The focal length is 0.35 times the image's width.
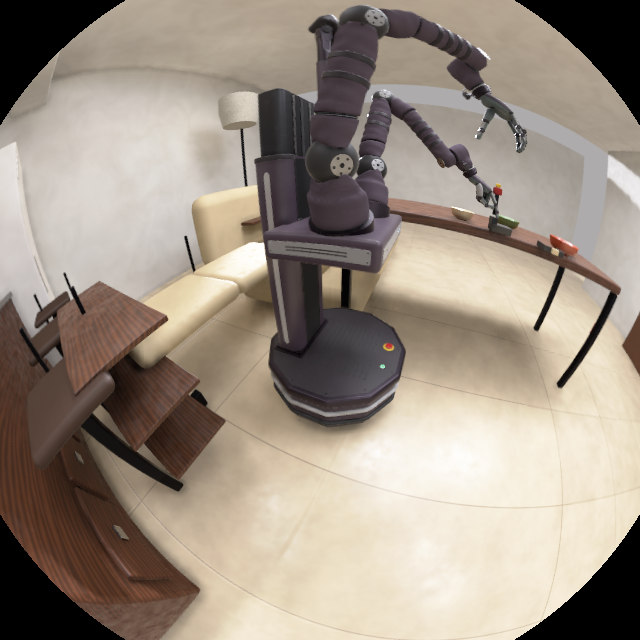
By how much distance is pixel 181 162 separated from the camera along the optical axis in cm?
188.5

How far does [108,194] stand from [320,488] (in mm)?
2850

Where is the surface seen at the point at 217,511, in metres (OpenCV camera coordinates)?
(-0.389, 0.726, 0.574)

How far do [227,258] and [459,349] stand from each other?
5.036 feet

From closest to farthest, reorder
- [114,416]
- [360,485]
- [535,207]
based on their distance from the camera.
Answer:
1. [114,416]
2. [360,485]
3. [535,207]

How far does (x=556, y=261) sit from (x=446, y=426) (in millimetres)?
942

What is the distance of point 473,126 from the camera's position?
2.545 m

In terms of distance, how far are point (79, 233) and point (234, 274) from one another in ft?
6.322

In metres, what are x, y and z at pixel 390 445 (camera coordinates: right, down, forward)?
(0.295, 0.526, 0.814)

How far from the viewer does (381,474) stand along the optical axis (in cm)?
71.3

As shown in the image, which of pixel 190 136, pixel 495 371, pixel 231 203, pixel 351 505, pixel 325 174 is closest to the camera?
pixel 325 174

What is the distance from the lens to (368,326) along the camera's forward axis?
1064 millimetres

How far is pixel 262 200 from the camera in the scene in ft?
1.953

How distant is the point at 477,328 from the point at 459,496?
122.0 centimetres

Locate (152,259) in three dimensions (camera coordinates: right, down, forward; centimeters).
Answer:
(-191.1, -69.0, 201.7)

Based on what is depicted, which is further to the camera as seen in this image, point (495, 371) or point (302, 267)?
point (495, 371)

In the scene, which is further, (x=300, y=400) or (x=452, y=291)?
(x=452, y=291)

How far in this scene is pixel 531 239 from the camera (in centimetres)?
72.7

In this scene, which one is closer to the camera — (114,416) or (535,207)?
(114,416)

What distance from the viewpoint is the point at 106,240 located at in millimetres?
1423

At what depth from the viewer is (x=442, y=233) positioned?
12.440 ft

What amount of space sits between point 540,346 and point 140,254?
389.2 cm

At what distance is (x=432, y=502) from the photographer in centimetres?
58.0
